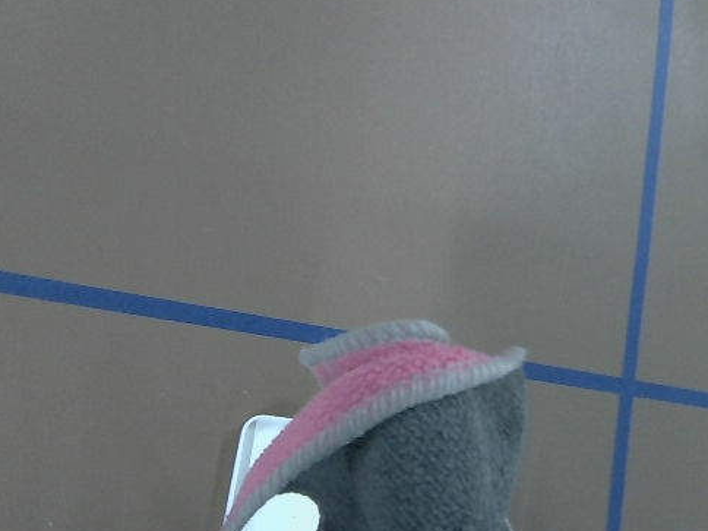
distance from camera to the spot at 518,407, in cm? That's 17.0 cm.
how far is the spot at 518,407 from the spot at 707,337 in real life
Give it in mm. Just about 324 mm.
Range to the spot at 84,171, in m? I'd estimate 0.337 m.
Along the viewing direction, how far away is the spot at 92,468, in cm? I'd estimate 32.4 cm.
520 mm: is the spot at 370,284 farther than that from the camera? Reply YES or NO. NO
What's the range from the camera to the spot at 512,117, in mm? 408 mm or so.
